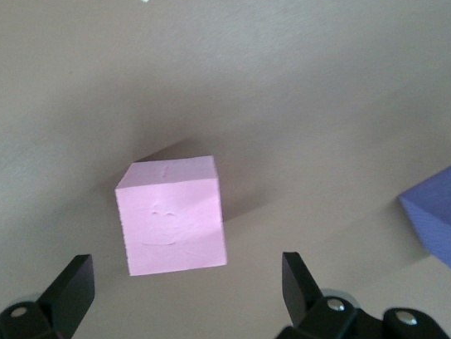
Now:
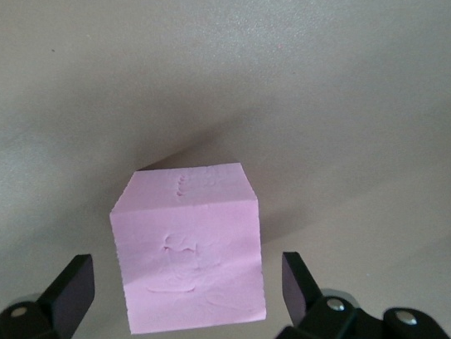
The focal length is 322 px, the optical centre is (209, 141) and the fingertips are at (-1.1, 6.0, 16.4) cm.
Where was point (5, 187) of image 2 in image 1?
[33, 175]
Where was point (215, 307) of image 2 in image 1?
[189, 256]
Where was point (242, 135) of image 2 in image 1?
[214, 134]
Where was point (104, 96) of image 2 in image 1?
[109, 106]
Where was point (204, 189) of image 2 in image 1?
[182, 173]
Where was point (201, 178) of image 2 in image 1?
[181, 166]
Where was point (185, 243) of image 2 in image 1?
[167, 209]
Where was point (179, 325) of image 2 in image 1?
[164, 269]
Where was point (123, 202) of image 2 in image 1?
[124, 181]
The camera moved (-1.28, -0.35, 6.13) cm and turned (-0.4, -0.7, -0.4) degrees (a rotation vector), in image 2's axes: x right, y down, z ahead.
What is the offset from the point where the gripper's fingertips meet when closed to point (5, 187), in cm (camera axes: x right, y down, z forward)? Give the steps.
Match in image 1: (33, 175)
Lens distortion: small
Without the rotation = (33, 175) rotated by (0.4, 0.7, 0.4) degrees = (38, 171)
Parallax in x = 38 - 5 = 33 px
Pixels from centre = 38 - 209 = -171 px
Depth = (focal length * move right - pixels from centre * move ahead) / parallax = (322 * (-1.28) - (-171) * 6.13) / 33 = (-412.16 - (-1048.23)) / 33 = 636.07 / 33 = 19.3 cm
Right of the camera ≈ -12.4 cm
Down from the camera ≈ 2.8 cm
Offset = (right, down, depth) - fingertips = (-12.4, 2.8, 19.3) - (-1.1, 6.0, 16.4) = (-11.3, -3.2, 2.9) cm
Between the fingers? no
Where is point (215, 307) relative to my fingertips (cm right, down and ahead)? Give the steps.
Match in image 1: (189, 256)
Lens distortion: small
Without the rotation = (189, 256) rotated by (0.4, 0.7, 0.4) degrees = (192, 253)
Parallax in y = 253 - 307 = -54 px
Pixels from centre = 253 - 141 = 112 px
Depth = (focal length * move down - pixels from centre * move ahead) / parallax = (322 * (-0.35) - 112 * 6.13) / (-54) = (-112.7 - 686.56) / (-54) = -799.26 / (-54) = 14.8 cm
Right of the camera = (x - centre x) * depth / focal length = (215 - 209) * 14.8 / 322 = 0.3 cm
Down from the camera = (y - centre y) * depth / focal length = (307 - 141) * 14.8 / 322 = 7.6 cm
Offset = (right, down, depth) - fingertips = (0.3, 7.6, 14.8) - (-1.1, 6.0, 16.4) = (1.4, 1.6, -1.6) cm
Between the fingers? maybe
